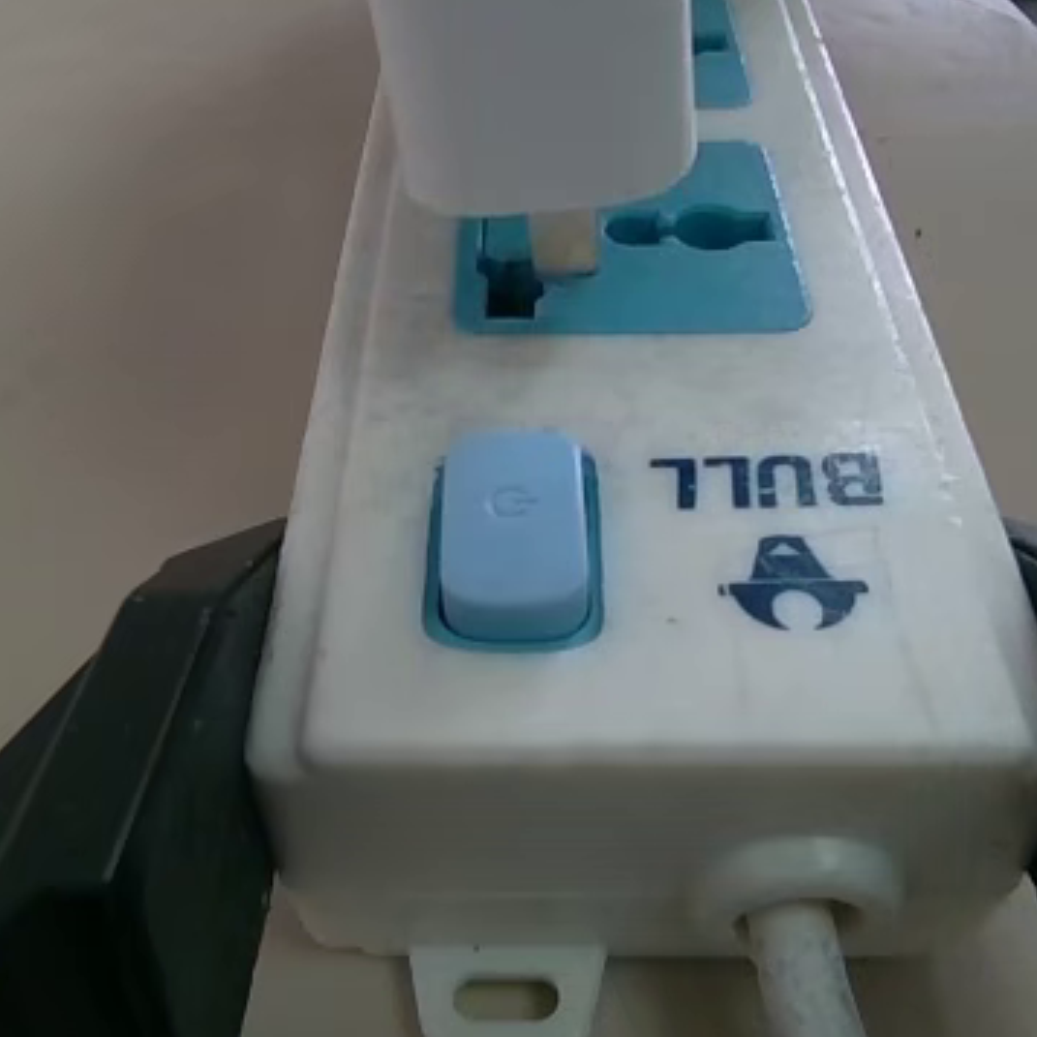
To separate the blue switch @ (512, 533) from the power strip @ (750, 556) by inserting the gripper between them, on which side of the blue switch @ (512, 533) does it enter in the image, right or left? -> right
A tight bounding box around the blue switch @ (512, 533) must grow to also include the power strip @ (750, 556). Which side edge has to be pushed outward, the left or right one? -> right
